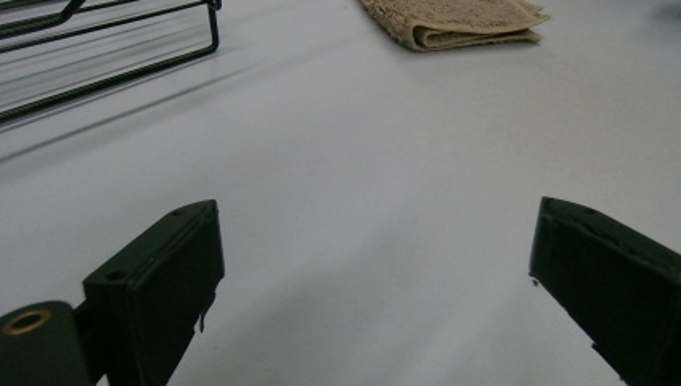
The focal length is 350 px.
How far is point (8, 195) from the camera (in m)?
0.15
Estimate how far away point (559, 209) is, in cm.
8.2
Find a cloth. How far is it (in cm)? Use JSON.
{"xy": [429, 24], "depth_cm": 23.7}
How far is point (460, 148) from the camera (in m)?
0.20
